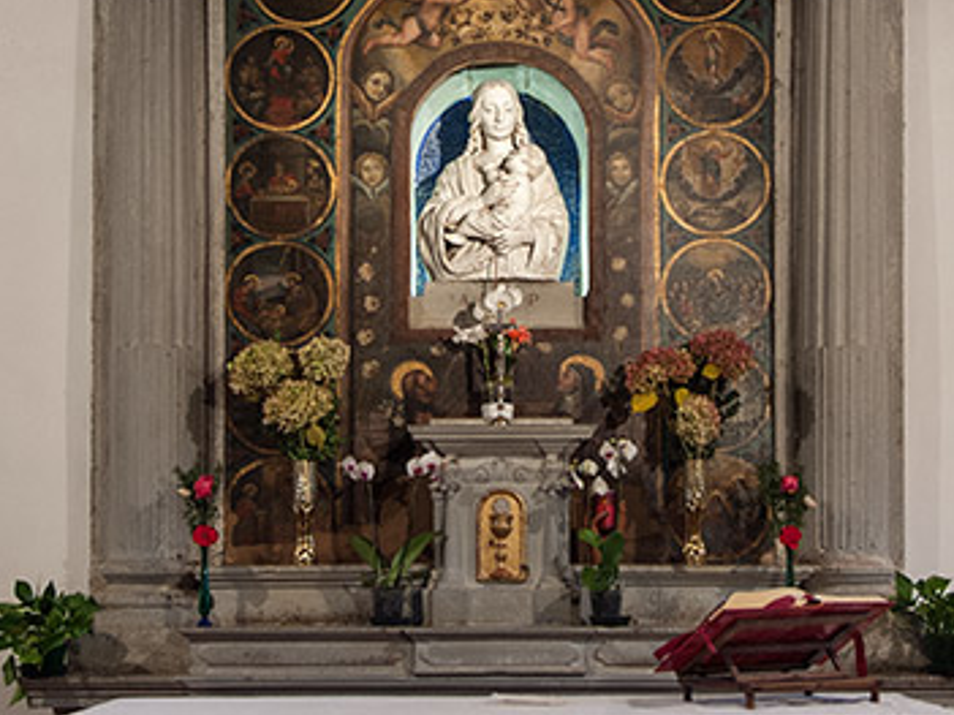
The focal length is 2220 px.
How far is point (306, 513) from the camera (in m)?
8.430
